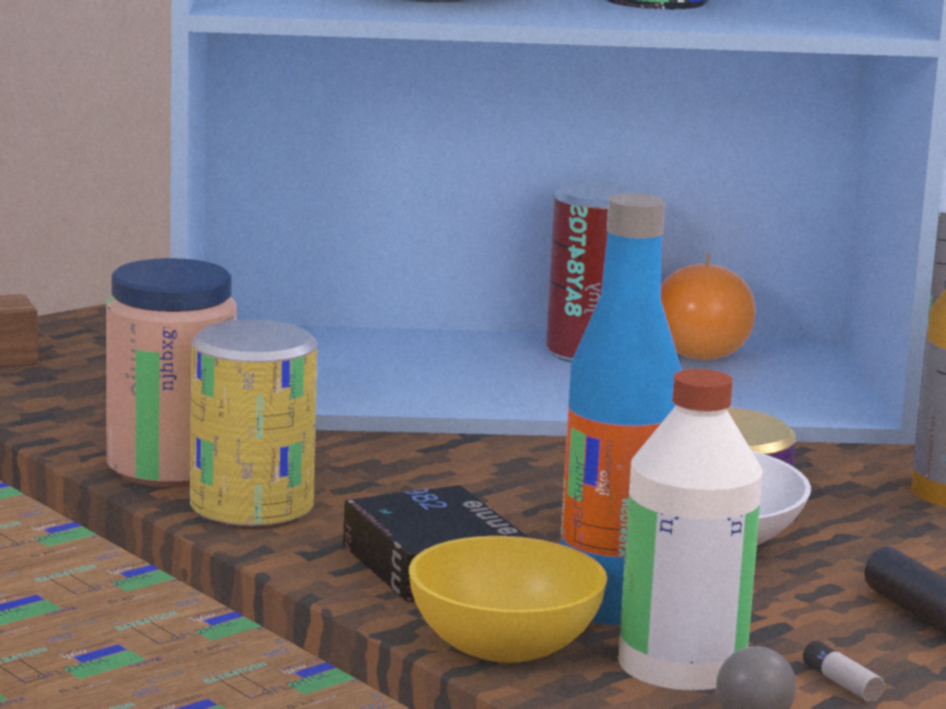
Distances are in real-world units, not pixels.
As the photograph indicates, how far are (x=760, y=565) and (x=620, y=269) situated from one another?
9.16 inches

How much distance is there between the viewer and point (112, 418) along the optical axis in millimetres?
1493

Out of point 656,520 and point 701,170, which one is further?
point 701,170

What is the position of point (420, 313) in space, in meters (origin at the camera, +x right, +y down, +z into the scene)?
(-0.039, -0.030, 1.801)

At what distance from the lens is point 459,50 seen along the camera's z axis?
1743mm

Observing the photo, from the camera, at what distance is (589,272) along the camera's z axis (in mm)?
1710

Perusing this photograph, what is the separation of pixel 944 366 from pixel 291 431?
40.8 centimetres

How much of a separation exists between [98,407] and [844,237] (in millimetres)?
568

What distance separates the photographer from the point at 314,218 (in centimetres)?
177.5

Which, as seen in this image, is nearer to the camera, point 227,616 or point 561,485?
point 561,485

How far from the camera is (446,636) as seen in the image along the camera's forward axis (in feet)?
4.12

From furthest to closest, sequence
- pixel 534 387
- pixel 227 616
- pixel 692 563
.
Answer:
pixel 227 616 → pixel 534 387 → pixel 692 563

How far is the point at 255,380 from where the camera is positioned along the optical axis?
1401 millimetres

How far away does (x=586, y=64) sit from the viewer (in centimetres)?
175.1

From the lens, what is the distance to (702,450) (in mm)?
1218

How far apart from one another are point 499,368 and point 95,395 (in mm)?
285

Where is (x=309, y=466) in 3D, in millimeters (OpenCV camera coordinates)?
(-97, 67, 1443)

